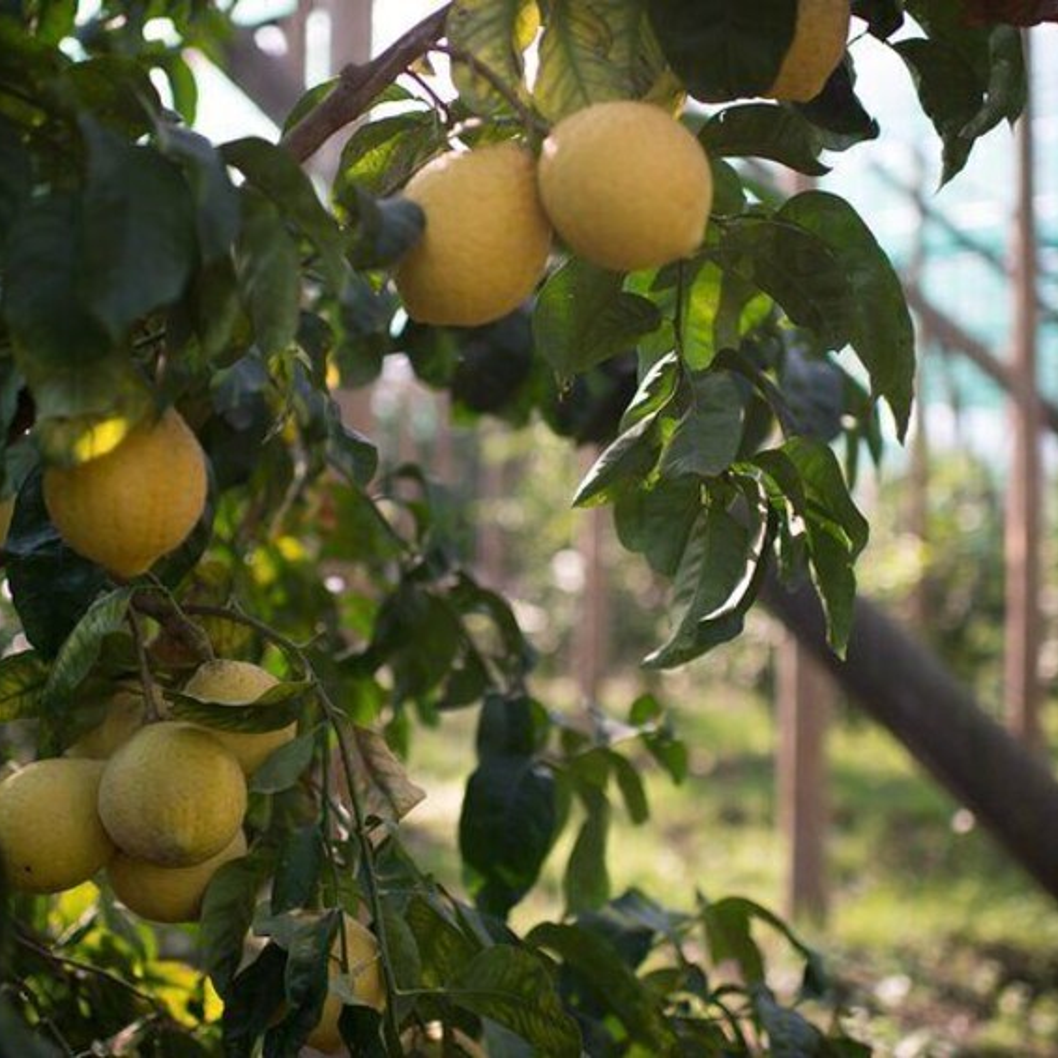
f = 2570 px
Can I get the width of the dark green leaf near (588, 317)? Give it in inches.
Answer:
About 1.7 inches.
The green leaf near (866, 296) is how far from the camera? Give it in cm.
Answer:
The depth is 98.4 centimetres.
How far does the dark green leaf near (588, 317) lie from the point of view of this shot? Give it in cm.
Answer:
Roughly 103.2 centimetres from the viewpoint.
